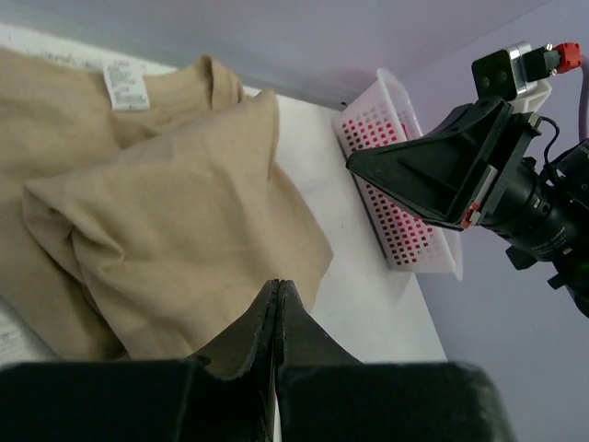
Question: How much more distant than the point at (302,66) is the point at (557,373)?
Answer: 26.6 centimetres

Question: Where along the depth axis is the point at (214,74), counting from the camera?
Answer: 30.9 centimetres

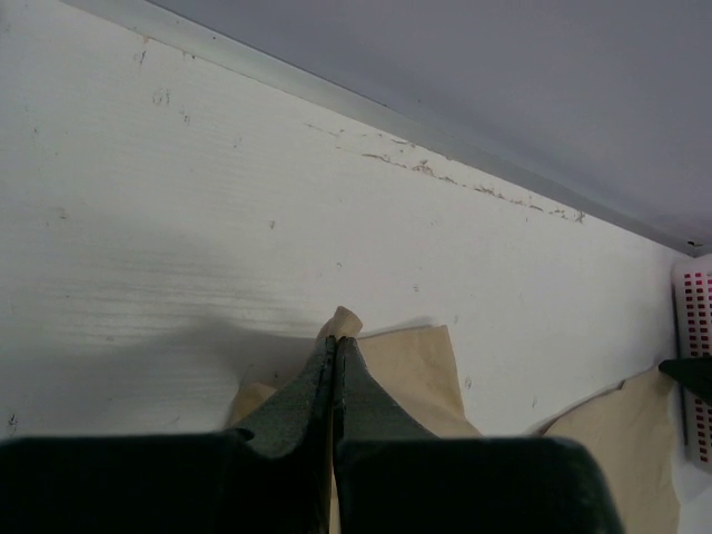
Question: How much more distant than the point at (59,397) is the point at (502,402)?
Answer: 17.1 centimetres

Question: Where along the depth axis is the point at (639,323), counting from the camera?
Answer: 51.4 centimetres

